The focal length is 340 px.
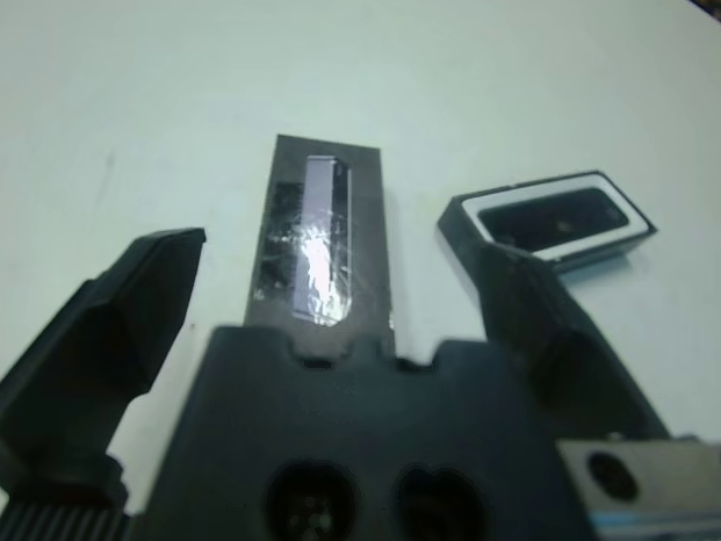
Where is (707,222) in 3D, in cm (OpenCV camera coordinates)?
(24.6, -3.4, 24.9)

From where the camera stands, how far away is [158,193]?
16.9cm

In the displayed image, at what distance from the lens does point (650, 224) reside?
19.9 centimetres

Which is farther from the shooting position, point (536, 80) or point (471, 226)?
point (536, 80)

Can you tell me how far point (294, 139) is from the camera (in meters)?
0.176

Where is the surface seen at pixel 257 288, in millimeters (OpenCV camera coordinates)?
(-39, 7, 126)

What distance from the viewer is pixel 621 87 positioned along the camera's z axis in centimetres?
34.2

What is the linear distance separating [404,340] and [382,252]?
0.136 ft

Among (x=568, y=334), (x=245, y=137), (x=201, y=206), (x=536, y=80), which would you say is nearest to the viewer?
(x=568, y=334)

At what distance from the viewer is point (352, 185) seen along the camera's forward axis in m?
0.164

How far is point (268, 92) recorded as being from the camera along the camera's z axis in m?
0.230

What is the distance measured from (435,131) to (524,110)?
92 mm

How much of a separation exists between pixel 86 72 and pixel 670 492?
313 mm

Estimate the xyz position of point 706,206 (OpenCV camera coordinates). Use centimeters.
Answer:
(25.7, -4.8, 26.1)

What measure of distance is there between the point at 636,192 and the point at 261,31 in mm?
307

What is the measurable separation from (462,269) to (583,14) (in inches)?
18.59

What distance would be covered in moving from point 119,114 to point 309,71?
13.2 cm

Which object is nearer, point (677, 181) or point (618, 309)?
point (618, 309)

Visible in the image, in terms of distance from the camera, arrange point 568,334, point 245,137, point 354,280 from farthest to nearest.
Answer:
point 245,137
point 354,280
point 568,334

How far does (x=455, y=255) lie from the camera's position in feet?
0.609

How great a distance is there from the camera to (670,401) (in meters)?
0.166

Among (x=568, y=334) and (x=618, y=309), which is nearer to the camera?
(x=568, y=334)

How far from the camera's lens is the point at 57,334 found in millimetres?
59
